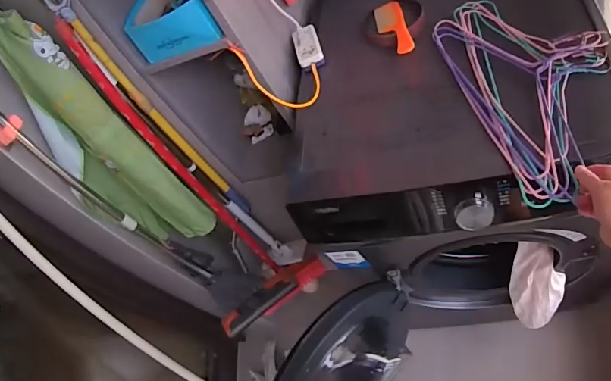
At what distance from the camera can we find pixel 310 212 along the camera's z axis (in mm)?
761

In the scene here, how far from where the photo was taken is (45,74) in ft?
2.48

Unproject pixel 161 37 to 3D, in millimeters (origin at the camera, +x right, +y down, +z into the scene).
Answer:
(-263, -254, 757)

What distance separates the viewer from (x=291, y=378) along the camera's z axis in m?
0.81

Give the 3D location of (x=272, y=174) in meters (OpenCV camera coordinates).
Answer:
(-0.089, -0.043, 1.235)

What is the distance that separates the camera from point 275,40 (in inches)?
35.49

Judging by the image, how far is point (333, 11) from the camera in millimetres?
965

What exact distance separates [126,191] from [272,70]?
465mm

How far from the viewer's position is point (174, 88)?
0.94 metres

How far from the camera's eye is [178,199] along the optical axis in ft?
3.38

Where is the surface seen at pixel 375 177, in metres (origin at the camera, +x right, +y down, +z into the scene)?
(0.108, -0.020, 0.716)

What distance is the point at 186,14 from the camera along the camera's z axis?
2.345ft

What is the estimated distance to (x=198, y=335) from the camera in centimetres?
157.0
